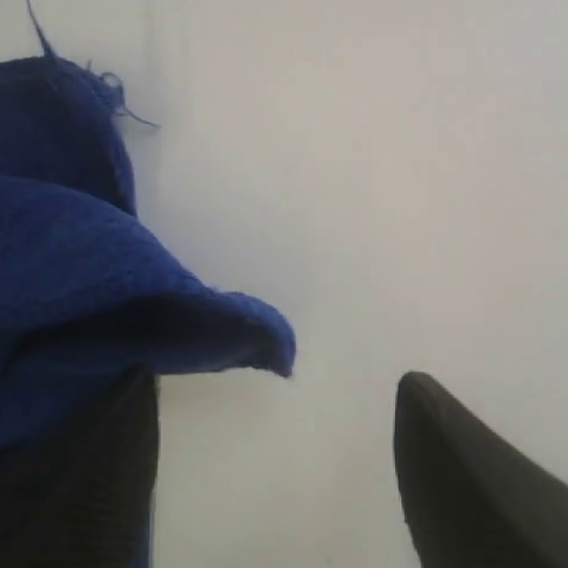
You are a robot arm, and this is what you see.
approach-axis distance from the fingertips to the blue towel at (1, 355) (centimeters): 3.7
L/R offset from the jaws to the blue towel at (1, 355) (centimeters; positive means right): -7.2
